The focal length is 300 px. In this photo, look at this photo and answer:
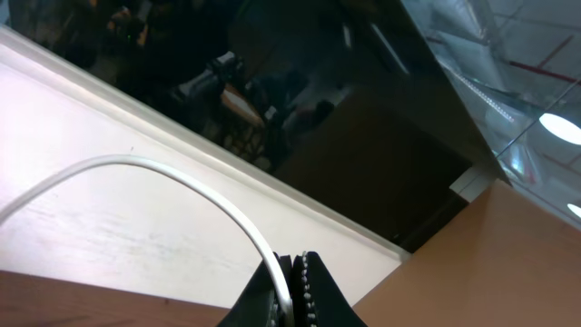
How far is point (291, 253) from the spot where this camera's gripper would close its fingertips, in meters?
0.711

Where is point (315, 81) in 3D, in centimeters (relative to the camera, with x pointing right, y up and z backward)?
(4.6, 16.9, -60.2)

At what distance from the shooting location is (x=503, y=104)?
2.494 meters

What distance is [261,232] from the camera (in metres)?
0.692

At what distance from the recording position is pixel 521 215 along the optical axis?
0.837 m

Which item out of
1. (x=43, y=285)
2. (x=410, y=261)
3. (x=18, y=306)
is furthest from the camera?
(x=410, y=261)

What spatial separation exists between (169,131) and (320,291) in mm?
485

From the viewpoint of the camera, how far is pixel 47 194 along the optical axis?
46.8 cm

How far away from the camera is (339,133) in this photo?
0.693 metres

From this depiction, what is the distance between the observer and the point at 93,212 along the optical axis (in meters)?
0.513

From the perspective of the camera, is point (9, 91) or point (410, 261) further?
point (410, 261)

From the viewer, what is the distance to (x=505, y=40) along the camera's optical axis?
2163 mm

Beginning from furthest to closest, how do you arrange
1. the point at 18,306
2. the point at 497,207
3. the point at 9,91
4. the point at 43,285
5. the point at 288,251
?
the point at 497,207
the point at 288,251
the point at 43,285
the point at 18,306
the point at 9,91

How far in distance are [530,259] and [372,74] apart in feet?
2.158

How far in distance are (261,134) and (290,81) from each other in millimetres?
124

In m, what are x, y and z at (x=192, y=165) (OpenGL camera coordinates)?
(-0.183, -0.003, -0.535)

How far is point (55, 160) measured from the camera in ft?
1.464

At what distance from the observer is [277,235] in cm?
71.8

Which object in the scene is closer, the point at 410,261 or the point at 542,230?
the point at 542,230

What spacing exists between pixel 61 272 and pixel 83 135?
0.970 feet

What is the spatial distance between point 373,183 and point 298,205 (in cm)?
25.1

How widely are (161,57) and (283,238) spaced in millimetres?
479

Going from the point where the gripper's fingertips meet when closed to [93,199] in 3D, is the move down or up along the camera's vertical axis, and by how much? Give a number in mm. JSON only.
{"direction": "down", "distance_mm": 27}

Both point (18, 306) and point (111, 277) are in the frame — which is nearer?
point (18, 306)

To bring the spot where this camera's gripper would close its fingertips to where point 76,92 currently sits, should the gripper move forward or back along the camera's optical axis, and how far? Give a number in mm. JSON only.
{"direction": "forward", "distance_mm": 315}

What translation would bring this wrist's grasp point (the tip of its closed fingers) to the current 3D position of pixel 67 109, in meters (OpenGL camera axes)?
(-0.320, 0.111, -0.321)

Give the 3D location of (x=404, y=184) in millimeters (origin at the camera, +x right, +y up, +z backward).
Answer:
(334, -62, -880)
